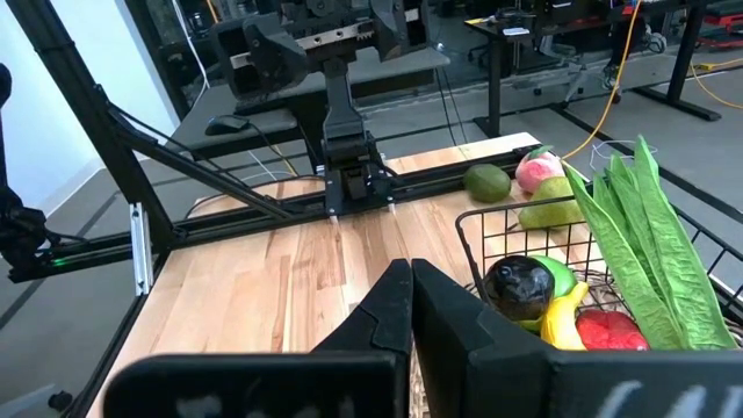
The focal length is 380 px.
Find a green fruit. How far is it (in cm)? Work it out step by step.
Location: (485, 179)
Edge pixels: (463, 183), (510, 183)
Span in pixels = 510 - 463 = 47 px
True span ≈ 7.6 cm
Depth = focal length × true span / span in pixels = 380 × 7.6 / 47 = 61.4 cm
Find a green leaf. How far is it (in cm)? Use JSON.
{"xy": [654, 318], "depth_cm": 32.8}
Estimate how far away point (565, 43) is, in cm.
298.7
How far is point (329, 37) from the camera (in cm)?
33.7
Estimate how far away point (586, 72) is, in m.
3.205
